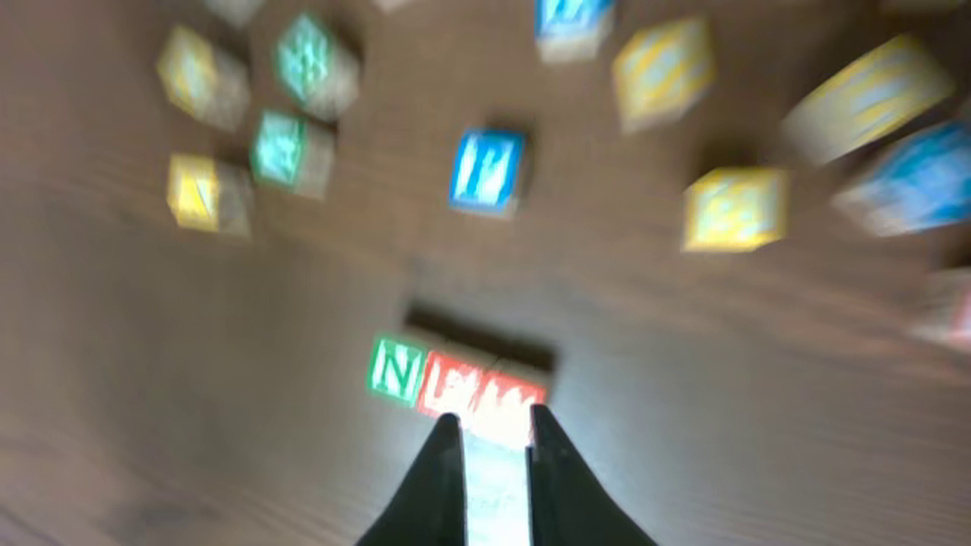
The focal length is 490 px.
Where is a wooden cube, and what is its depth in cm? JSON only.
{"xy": [319, 67], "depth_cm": 26.6}
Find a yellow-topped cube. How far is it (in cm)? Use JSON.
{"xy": [736, 207], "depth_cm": 21.3}
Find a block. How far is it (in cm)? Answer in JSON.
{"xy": [885, 90], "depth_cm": 19.8}
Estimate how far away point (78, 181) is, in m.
0.35
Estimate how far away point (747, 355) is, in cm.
24.0
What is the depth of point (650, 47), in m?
0.22
